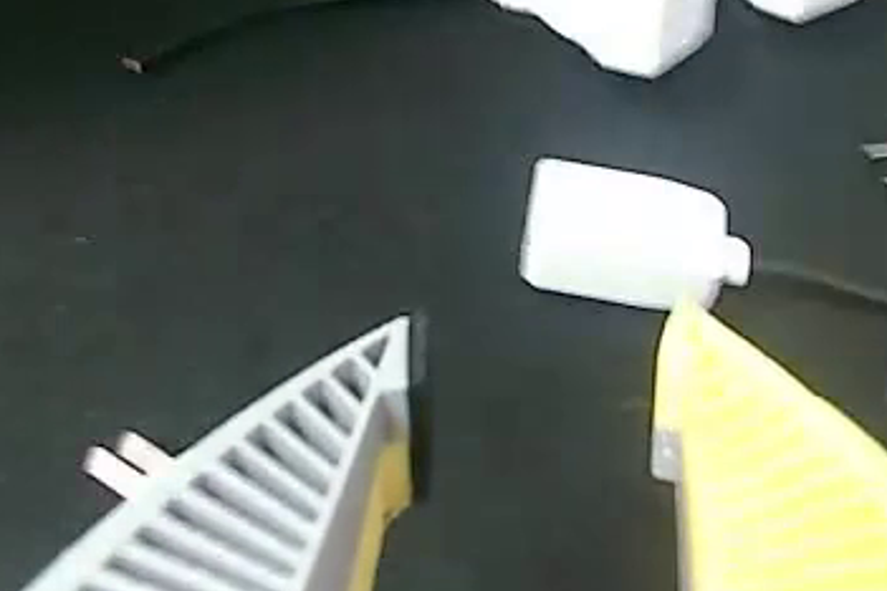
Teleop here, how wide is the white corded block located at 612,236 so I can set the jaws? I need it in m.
0.034m.
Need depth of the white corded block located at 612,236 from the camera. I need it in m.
0.291m.
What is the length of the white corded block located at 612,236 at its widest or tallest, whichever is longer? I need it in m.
0.059m.
